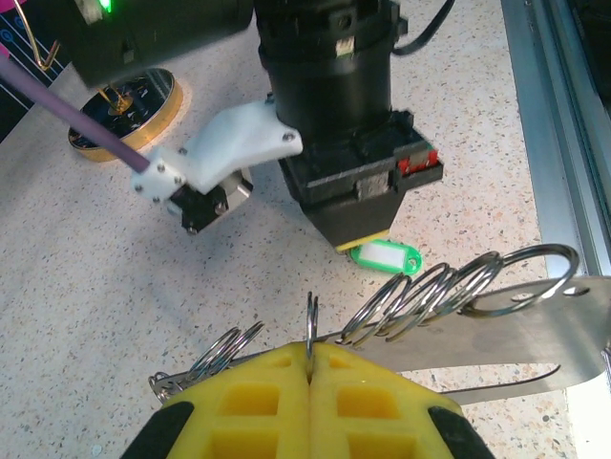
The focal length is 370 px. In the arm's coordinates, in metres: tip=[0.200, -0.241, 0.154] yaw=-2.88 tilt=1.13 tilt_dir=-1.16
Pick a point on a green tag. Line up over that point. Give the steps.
Green tag: at (387, 256)
Going straight down, the gripper lands at: (388, 440)
Error right in the picture ≈ 0.013 m
Error up in the picture ≈ 0.110 m
Picture right, in the arm's axes = (cos(yaw), sin(yaw)) = (cos(-2.88), sin(-2.88)) = (-0.966, -0.259)
Picture up, in the arm's axes = (-sin(yaw), cos(yaw)) = (0.259, -0.966)
Move = error right * picture right + error up * picture up = 0.013 * (-0.966, -0.259) + 0.110 * (0.259, -0.966) = (0.016, -0.110) m
Goal = tip + move = (0.200, -0.241) + (0.016, -0.110) = (0.216, -0.351) m
Distance to move = sqrt(0.016^2 + (-0.110)^2) = 0.111 m
Lined up to begin with (within 0.02 m)? 0.111 >= 0.02, so no
